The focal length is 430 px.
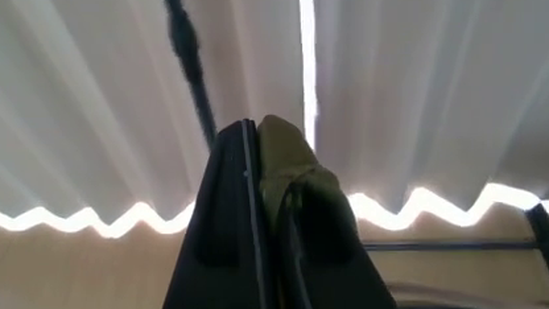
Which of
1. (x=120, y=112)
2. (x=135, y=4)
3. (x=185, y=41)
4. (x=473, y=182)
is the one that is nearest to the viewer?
(x=185, y=41)

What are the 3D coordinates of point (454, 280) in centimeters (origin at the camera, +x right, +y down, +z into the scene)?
(44.1, 31.3, 114.0)

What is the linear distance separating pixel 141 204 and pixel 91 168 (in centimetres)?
22.9

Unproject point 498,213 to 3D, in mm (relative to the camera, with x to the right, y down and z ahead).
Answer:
(583, 155, 1225)

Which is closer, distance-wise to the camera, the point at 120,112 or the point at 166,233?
the point at 120,112

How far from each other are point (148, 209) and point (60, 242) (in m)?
0.31

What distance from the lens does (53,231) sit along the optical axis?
4.327 ft

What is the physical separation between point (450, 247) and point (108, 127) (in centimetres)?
90.1

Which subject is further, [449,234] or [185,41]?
[449,234]

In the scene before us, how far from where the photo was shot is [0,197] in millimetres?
1179

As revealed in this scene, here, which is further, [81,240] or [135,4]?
[81,240]

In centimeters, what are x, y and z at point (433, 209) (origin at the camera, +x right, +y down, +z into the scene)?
(42.5, 14.8, 124.3)

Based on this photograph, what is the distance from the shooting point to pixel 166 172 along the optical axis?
109.1 centimetres

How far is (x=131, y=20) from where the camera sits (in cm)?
71.8

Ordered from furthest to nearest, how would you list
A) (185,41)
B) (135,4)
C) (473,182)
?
(473,182)
(135,4)
(185,41)

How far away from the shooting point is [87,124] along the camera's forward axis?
3.089ft

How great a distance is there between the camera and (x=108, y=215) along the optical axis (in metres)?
1.28

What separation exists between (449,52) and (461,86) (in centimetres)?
9.5

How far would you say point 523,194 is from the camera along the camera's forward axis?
1173 mm

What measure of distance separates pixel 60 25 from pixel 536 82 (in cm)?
82.3

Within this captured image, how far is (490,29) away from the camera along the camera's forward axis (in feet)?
2.41

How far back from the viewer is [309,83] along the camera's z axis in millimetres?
818

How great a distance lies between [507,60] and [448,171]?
14.23 inches
